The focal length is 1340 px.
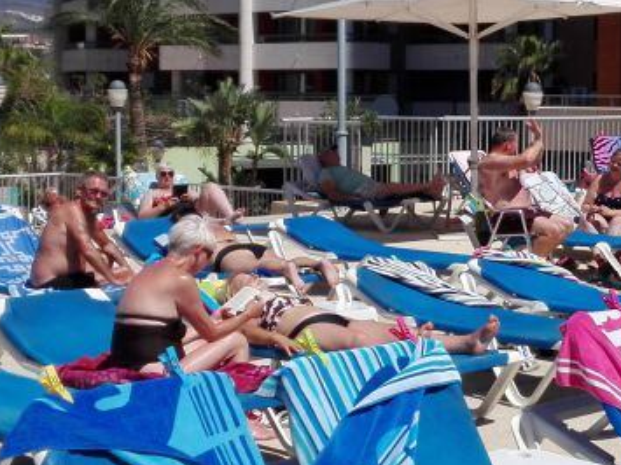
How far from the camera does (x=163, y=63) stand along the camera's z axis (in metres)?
51.0

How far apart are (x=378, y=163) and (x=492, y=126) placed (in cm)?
259

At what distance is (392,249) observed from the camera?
9005 mm

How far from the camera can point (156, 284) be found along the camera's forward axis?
545 centimetres

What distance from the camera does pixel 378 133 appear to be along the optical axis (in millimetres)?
16923

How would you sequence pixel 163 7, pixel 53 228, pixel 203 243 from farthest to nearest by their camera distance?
pixel 163 7 → pixel 53 228 → pixel 203 243

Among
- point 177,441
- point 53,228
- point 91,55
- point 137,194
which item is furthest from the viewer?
point 91,55

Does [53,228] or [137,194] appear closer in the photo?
[53,228]

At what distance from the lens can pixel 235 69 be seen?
50956 mm

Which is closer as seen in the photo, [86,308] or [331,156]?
[86,308]

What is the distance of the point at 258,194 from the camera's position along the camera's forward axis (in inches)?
630

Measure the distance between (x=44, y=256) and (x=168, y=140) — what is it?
20.4m

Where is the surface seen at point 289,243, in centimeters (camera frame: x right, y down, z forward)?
(-17, 9, 1162)

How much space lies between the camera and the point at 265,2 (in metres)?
49.4

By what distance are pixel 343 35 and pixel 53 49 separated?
46.8 m

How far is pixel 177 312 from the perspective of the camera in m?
5.46

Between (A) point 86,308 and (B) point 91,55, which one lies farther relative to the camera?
(B) point 91,55

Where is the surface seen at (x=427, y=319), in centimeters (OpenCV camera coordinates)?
(59, 43, 670)

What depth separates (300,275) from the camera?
8193 mm

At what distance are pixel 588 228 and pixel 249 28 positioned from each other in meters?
23.1

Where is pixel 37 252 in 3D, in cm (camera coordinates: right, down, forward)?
(-164, 12, 840)

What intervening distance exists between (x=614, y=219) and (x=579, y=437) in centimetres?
629

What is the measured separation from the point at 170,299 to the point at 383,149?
37.1 feet
